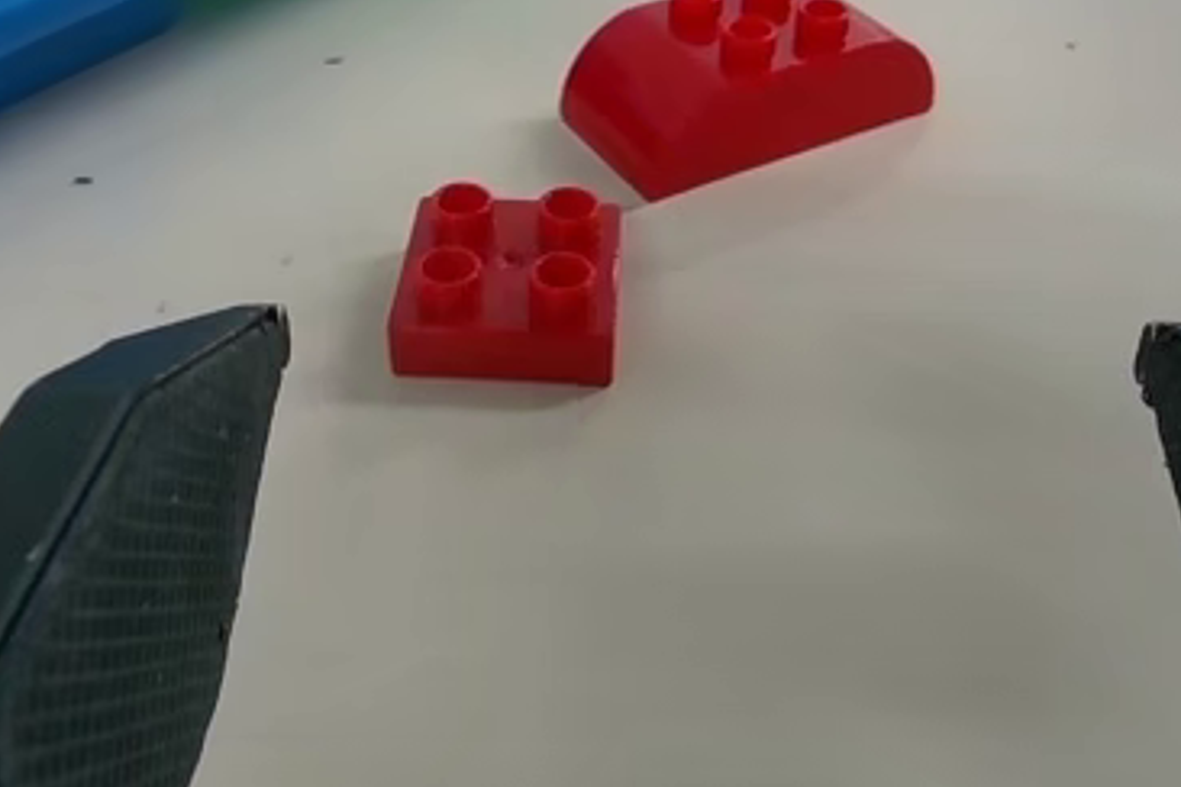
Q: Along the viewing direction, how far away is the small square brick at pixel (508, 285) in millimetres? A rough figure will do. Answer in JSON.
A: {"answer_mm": 183}
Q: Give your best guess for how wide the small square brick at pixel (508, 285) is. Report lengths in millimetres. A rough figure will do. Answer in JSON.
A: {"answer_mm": 31}
